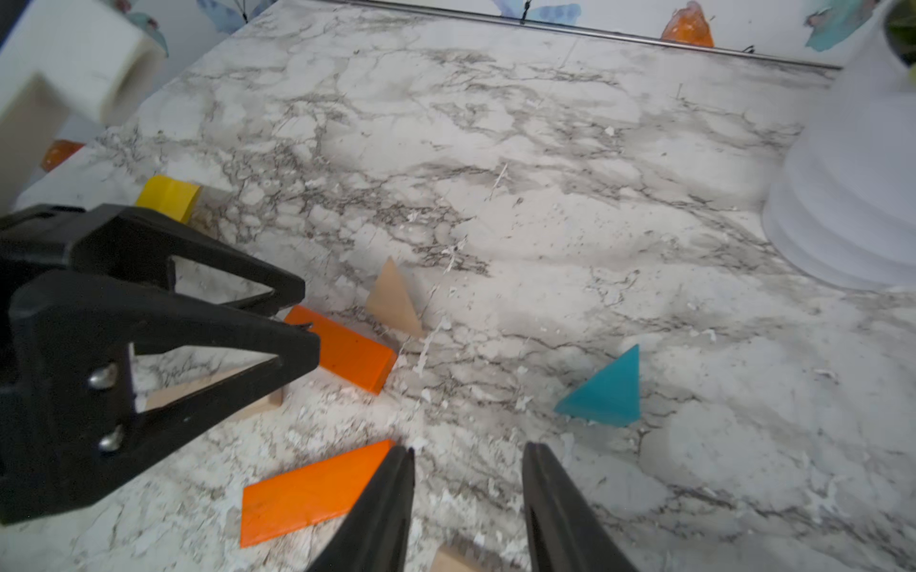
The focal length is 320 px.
fingertips—the tan triangle at x=389, y=304 distance? In mm, please.
133
which way to nudge the arm for the teal triangle at x=618, y=402, left or right
right
Distance from the jaw tips to the teal triangle at x=618, y=402 along the approach axis? In mm, please.
63
